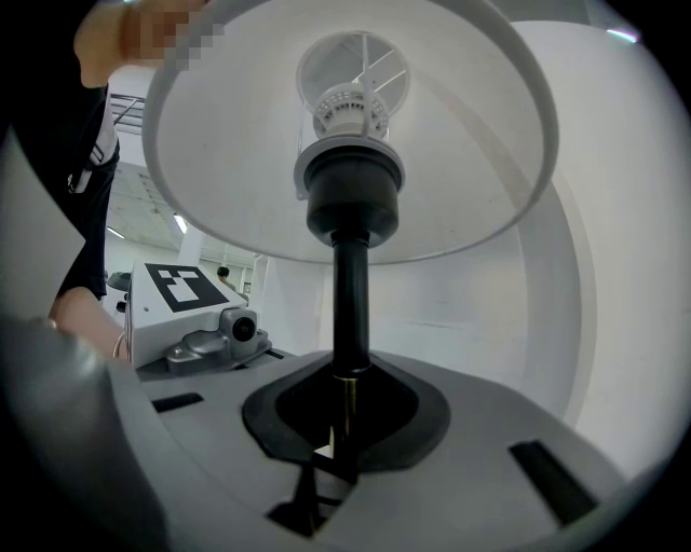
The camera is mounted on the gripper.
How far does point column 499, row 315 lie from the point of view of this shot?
258 millimetres

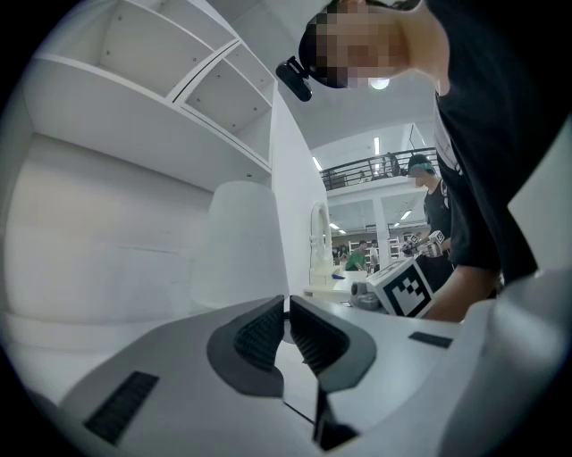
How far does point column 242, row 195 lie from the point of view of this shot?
183 millimetres

